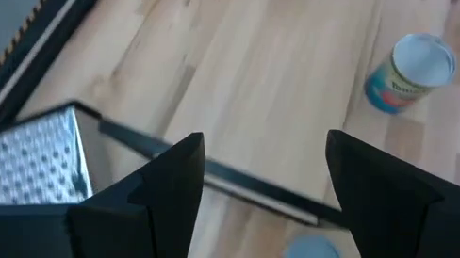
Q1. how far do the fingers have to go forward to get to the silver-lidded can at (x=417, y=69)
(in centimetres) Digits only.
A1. 22.3

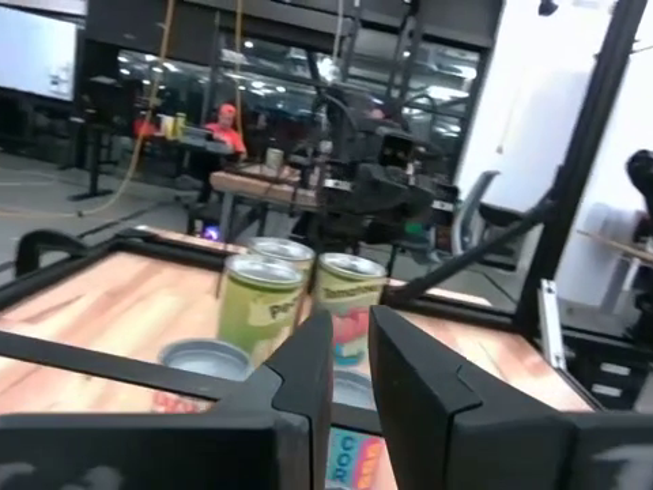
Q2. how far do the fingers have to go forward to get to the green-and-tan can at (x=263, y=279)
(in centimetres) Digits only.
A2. 21.8

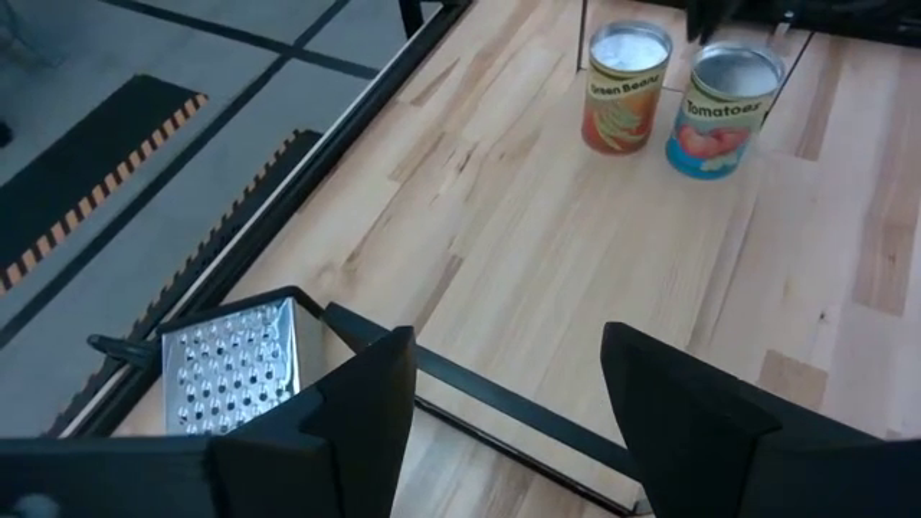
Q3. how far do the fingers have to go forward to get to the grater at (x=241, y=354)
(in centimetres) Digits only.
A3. 23.2

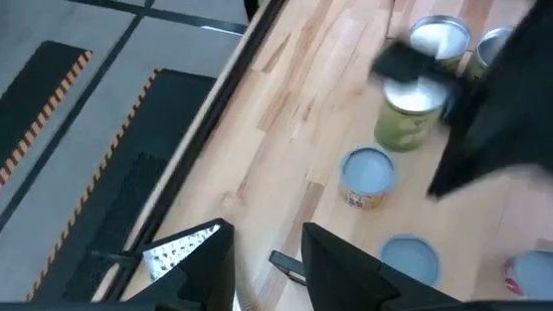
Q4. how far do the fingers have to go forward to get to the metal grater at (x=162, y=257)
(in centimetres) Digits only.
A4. 28.2

